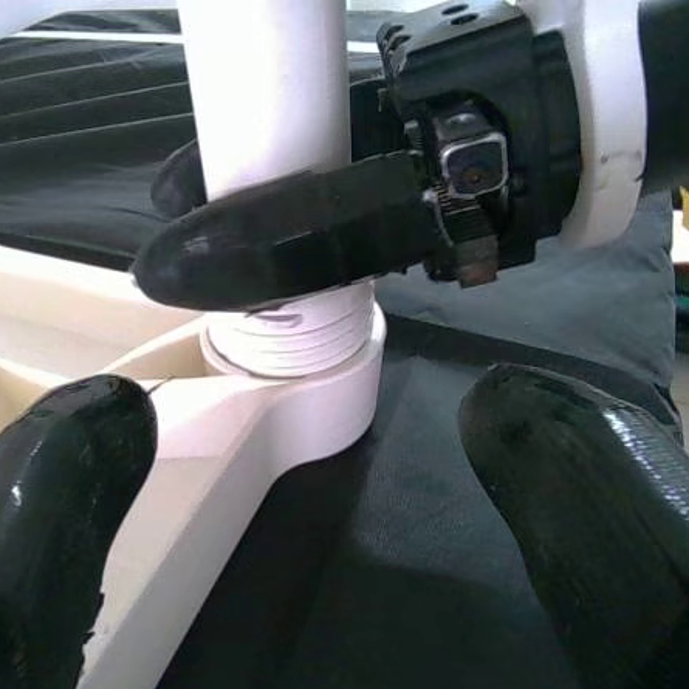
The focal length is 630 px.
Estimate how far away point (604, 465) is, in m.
0.068
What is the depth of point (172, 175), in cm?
18.4
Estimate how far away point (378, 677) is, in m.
0.167
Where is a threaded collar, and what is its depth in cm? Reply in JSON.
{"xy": [291, 350], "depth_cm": 18.8}
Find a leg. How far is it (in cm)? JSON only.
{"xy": [262, 92], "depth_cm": 13.5}
